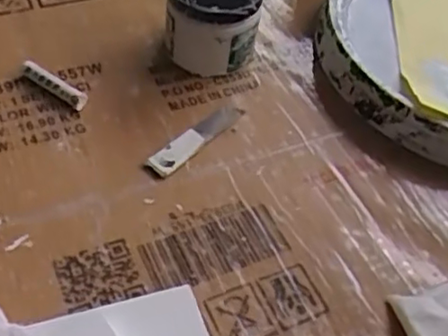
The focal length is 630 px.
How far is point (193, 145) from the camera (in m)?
0.501
